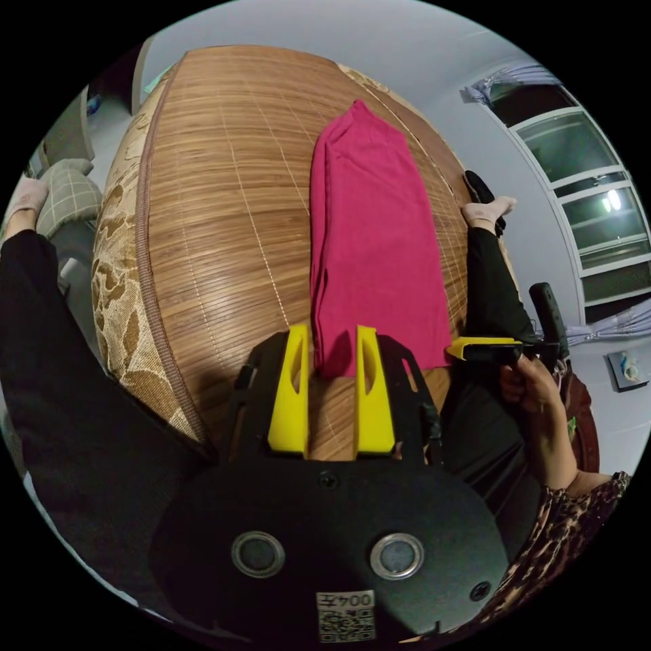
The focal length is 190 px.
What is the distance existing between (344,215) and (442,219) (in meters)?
0.380

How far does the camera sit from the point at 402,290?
0.274 m

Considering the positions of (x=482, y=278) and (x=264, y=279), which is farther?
(x=482, y=278)

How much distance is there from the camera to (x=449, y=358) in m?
0.323

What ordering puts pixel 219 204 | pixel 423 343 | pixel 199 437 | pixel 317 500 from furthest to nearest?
pixel 423 343 > pixel 219 204 > pixel 199 437 > pixel 317 500

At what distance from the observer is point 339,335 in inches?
8.25

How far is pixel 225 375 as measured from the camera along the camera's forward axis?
15.6 cm

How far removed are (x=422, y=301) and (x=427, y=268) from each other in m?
0.072

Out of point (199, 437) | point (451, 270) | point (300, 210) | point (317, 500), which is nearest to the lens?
point (317, 500)

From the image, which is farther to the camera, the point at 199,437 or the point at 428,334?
the point at 428,334

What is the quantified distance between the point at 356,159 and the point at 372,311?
0.294 m

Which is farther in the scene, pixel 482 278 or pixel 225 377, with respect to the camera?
pixel 482 278

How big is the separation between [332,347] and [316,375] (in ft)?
0.112

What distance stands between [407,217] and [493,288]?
12.13 inches

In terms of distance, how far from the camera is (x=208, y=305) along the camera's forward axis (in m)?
0.156

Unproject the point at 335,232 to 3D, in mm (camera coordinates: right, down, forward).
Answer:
(12, -114, 220)

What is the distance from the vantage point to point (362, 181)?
27.2 cm

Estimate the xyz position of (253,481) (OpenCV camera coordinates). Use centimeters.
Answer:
(-2.2, 4.6, 4.3)

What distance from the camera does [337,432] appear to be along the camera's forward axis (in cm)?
20.2

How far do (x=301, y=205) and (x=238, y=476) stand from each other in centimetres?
26.7

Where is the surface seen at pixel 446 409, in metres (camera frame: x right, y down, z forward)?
(0.249, 0.170, 0.323)

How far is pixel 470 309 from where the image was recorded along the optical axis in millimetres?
414

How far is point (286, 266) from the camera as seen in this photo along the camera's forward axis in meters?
0.199
